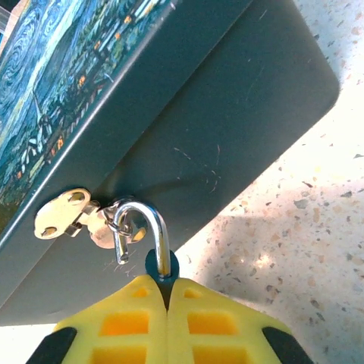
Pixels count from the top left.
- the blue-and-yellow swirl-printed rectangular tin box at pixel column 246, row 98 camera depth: 8.7 cm
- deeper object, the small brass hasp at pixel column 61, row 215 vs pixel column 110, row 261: pixel column 110, row 261
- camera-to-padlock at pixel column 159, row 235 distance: 8.5 cm
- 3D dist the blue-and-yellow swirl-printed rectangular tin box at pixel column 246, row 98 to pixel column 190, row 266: 7.6 cm
